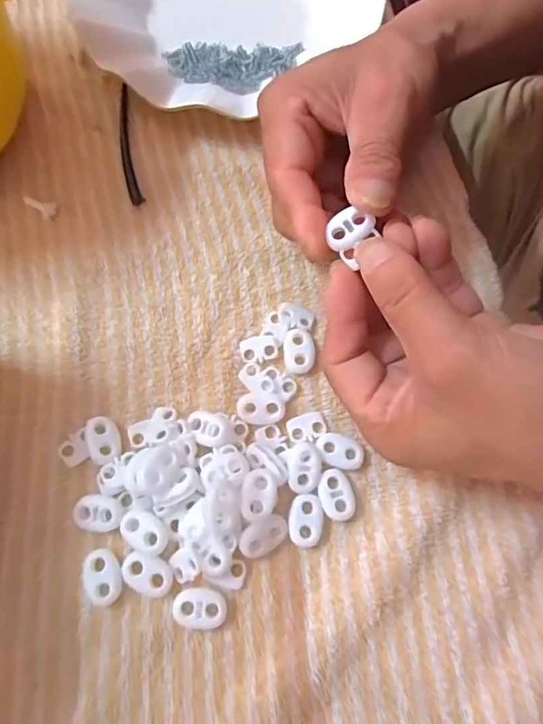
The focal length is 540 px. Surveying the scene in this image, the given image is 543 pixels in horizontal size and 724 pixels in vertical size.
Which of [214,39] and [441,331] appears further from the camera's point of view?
[214,39]

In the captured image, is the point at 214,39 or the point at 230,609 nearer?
the point at 230,609

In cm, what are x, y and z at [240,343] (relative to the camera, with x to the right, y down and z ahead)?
(-1.6, -1.0, 27.0)

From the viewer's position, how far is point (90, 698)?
225 mm

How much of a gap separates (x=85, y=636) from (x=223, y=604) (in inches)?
2.30

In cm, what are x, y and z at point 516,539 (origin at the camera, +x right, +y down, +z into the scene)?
(10.9, 7.9, 24.9)

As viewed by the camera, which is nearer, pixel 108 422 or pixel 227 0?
pixel 108 422

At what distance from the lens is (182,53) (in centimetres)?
31.2

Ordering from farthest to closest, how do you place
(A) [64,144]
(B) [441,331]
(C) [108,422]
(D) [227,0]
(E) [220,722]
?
(D) [227,0], (A) [64,144], (C) [108,422], (E) [220,722], (B) [441,331]

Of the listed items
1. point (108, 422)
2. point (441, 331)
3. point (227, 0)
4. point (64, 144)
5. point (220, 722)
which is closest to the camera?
point (441, 331)

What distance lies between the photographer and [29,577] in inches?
9.42

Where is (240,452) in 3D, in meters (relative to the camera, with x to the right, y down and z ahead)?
(-0.014, 0.040, 0.246)

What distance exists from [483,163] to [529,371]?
25.9 centimetres

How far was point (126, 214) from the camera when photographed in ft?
0.940

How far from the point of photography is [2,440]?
0.828ft

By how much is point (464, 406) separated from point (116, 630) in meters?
0.169

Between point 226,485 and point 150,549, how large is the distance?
4.2 cm

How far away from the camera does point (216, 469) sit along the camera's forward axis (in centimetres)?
24.1

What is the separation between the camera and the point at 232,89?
29.7cm

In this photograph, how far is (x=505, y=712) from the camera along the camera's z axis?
0.230 metres

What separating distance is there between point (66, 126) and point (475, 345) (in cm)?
26.1

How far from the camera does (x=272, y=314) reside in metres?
0.276

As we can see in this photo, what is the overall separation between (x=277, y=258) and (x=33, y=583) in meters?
0.192
